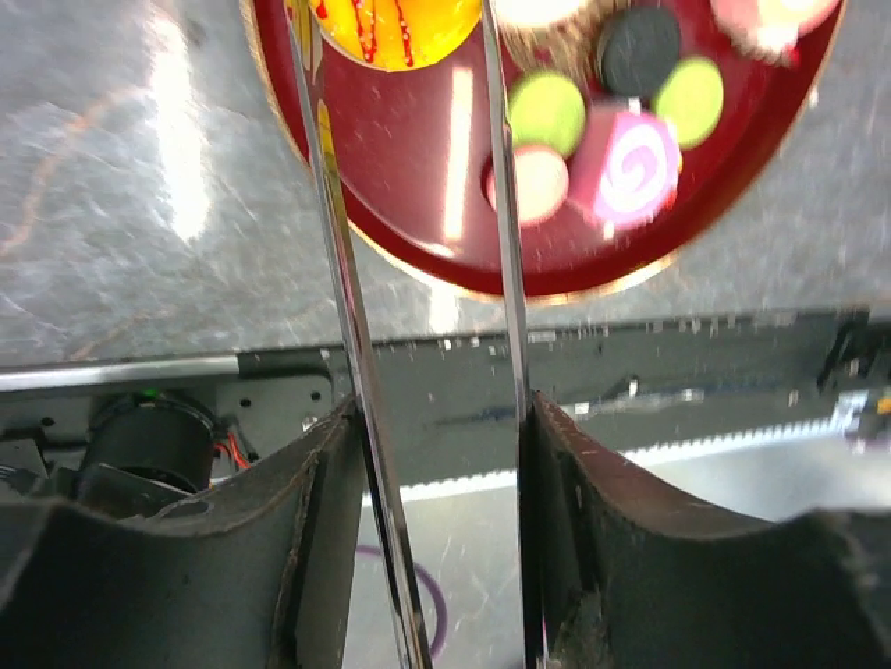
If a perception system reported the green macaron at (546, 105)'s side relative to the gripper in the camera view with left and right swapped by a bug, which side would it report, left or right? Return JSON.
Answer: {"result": "left"}
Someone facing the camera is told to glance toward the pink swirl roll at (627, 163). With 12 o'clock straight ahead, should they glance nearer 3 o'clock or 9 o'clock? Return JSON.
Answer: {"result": "9 o'clock"}
